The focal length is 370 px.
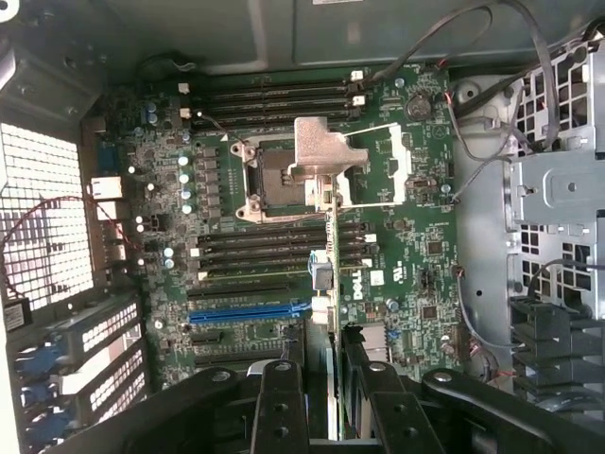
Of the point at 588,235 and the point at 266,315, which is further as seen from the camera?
the point at 266,315

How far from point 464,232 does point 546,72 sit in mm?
150

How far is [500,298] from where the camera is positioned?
0.353 meters

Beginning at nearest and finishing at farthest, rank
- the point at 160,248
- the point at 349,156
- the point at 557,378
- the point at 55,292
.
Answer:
the point at 349,156
the point at 55,292
the point at 557,378
the point at 160,248

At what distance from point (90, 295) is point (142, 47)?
0.189 meters

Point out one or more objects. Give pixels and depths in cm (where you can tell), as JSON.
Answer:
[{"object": "metal drive cage", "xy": [558, 199], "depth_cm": 25.1}, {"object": "gpu", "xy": [333, 284]}, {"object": "silver CPU socket", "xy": [302, 176]}]

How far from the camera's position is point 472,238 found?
13.78 inches

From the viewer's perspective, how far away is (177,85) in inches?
12.52

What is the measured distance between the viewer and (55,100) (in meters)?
0.235

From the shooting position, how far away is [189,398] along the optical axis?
8.9 cm

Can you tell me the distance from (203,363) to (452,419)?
275 millimetres

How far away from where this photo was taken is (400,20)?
0.249m

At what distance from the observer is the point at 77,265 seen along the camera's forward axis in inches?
10.74

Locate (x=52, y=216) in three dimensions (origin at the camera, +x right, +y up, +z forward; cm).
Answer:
(-16.8, 1.1, 24.9)

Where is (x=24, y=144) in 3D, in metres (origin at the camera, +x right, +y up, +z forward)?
(-0.172, 0.054, 0.228)

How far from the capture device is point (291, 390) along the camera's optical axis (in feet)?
0.300

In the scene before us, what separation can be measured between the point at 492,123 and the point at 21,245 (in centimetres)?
37.6

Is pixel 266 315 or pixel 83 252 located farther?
pixel 266 315
